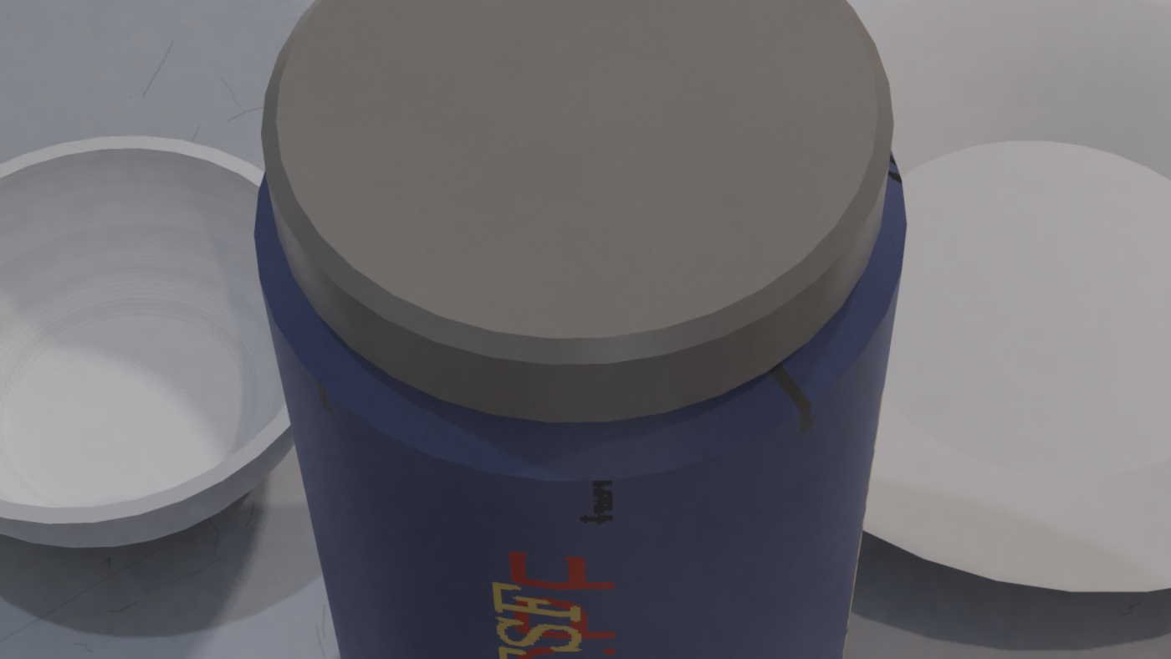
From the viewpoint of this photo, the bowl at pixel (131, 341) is 16.7 inches away.
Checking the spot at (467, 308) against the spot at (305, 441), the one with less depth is the spot at (467, 308).
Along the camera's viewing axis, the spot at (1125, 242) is 17.1 inches out.
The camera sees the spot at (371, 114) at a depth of 10.4 inches.
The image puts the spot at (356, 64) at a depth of 10.6 inches.
